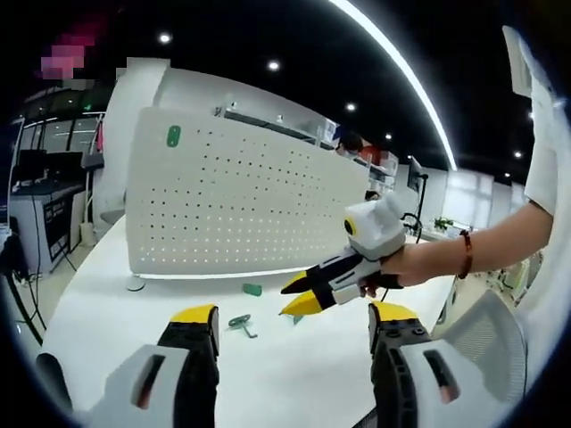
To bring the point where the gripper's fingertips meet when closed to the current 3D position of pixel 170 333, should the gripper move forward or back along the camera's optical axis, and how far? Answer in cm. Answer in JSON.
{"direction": "back", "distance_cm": 6.5}

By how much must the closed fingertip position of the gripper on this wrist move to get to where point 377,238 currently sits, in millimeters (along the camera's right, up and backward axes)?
(105, 27, -81)

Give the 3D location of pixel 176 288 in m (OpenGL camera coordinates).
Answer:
(-0.248, -0.152, -0.335)

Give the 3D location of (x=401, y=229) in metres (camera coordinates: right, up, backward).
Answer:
(0.138, -0.014, -0.207)

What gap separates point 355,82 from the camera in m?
2.373

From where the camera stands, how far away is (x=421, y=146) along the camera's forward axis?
3.798 meters

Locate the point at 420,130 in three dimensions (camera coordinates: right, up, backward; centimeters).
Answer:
(292.5, 197.2, -315.2)

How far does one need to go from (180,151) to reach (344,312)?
494 millimetres

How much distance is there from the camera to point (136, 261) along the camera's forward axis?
307 millimetres

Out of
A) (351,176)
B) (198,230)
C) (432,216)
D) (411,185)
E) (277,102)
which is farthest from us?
(432,216)

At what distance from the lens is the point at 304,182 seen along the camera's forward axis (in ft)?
1.638

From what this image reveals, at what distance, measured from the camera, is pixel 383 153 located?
15.242 feet

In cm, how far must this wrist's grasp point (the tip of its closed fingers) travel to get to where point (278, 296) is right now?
31.4

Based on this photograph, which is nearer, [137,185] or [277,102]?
[137,185]

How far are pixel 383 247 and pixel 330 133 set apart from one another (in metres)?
3.182

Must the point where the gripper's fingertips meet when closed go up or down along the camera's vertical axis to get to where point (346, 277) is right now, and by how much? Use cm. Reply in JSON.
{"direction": "down", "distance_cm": 2.3}

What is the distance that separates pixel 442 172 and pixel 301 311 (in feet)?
21.246

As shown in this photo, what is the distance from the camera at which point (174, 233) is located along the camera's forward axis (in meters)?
0.348

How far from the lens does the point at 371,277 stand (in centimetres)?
21.2

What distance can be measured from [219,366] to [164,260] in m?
0.265

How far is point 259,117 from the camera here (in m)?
2.178

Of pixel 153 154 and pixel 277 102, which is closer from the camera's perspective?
pixel 153 154

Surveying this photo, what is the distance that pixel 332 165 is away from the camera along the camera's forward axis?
0.540 m

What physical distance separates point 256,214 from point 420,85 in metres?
2.467

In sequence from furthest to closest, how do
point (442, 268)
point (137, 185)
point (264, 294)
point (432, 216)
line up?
point (432, 216) > point (264, 294) > point (137, 185) > point (442, 268)

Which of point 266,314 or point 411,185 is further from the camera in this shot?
point 411,185

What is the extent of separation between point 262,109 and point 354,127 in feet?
7.546
